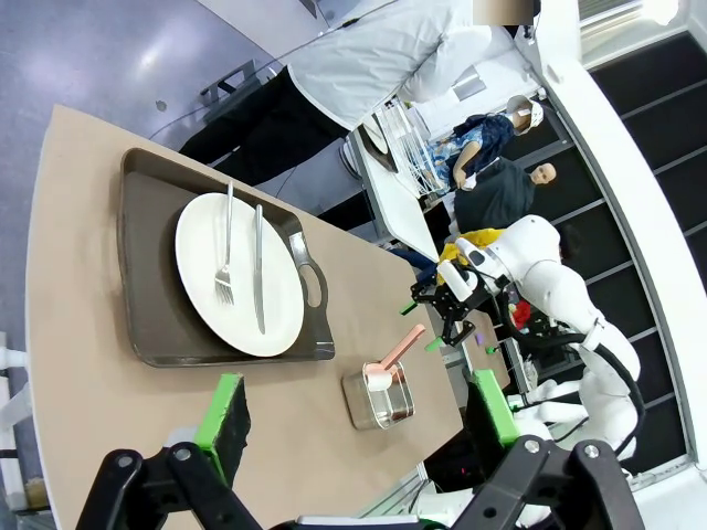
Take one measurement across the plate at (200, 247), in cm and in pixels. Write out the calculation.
Physical span ≈ 25.0 cm
Edge pixels: (194, 200), (284, 350)
Apparent span = √((284 − 194)² + (350 − 200)²) = 175 px
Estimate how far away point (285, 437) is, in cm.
52.7
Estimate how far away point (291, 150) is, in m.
1.16
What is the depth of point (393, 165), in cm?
169.0
